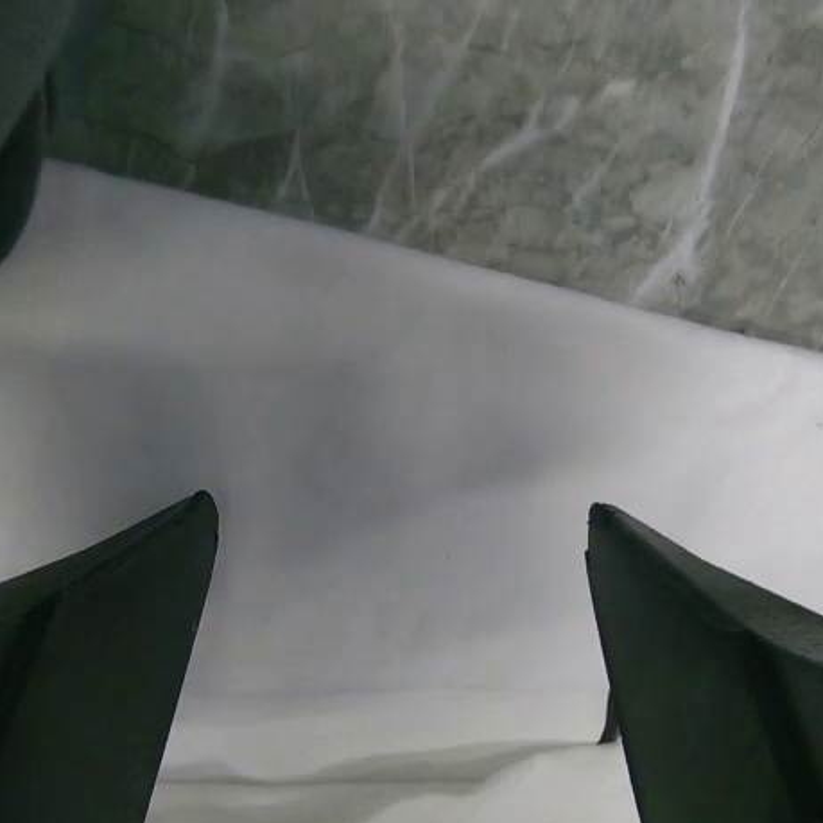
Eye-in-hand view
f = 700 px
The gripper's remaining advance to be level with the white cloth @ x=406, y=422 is 0.030 m.
